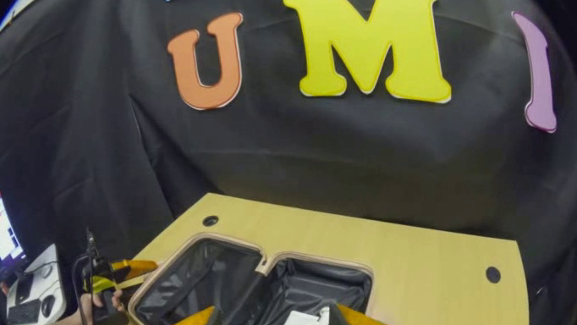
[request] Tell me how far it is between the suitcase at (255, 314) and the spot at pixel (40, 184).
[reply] Around 93.2 centimeters.
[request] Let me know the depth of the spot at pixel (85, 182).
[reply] Around 80.1 centimeters.
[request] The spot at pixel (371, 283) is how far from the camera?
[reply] Around 46.1 centimeters.
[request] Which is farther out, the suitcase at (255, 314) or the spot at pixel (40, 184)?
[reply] The spot at pixel (40, 184).
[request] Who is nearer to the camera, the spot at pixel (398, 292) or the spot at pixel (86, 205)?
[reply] The spot at pixel (398, 292).
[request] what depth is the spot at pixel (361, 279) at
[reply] Around 49.0 centimeters.
